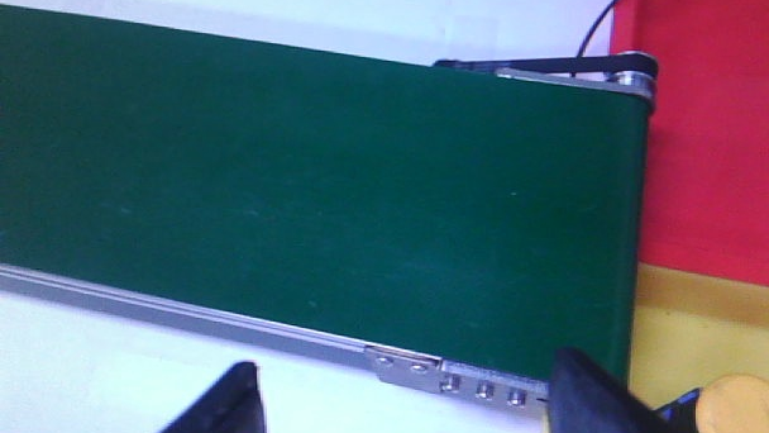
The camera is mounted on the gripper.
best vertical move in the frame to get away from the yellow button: up
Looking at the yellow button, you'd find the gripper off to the left in this shot.
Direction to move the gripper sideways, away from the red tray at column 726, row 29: left.
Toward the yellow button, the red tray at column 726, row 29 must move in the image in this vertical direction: down.
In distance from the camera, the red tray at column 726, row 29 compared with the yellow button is farther.
